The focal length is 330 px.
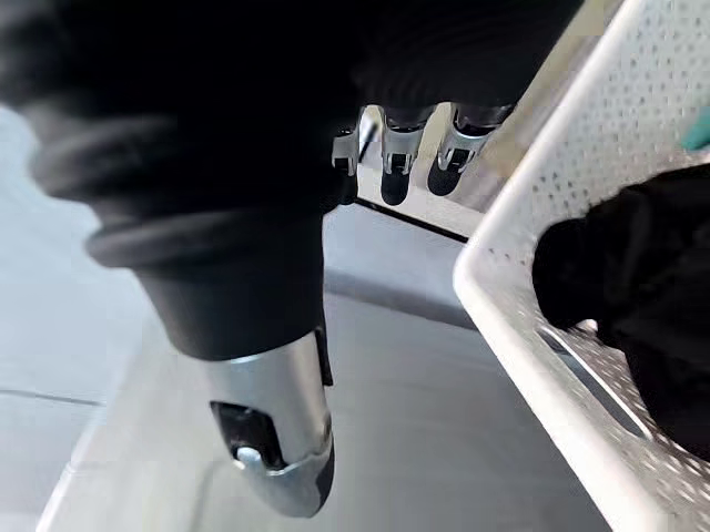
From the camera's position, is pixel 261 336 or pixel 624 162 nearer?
pixel 261 336

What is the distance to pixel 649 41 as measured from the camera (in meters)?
0.204

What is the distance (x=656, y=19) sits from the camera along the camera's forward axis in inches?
7.87

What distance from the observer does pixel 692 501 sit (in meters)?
0.123

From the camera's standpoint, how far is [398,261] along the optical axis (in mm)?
416

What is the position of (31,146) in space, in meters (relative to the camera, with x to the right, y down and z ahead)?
(-0.320, -0.134, 0.333)

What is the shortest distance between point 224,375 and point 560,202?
0.857ft

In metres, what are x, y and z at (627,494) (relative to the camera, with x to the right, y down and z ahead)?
(0.103, 0.080, 0.121)

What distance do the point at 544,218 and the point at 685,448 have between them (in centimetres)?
15.5

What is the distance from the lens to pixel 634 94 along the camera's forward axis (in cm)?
21.7

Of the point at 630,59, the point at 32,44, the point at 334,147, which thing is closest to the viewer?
the point at 32,44

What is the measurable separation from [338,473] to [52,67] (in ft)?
0.930

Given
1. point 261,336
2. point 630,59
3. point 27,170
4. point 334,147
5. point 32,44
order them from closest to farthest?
point 32,44, point 261,336, point 334,147, point 630,59, point 27,170

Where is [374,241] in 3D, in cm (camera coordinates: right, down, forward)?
(3.2, -4.5, 39.9)

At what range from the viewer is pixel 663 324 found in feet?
0.548

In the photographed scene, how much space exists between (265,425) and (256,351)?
0.017 metres

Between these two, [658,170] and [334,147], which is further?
[658,170]

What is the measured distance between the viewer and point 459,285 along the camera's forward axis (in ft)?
0.797

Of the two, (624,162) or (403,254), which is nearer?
(624,162)

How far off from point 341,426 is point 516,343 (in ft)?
0.550

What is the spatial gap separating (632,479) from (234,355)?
0.156m

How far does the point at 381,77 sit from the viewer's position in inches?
2.40

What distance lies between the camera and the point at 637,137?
230 mm
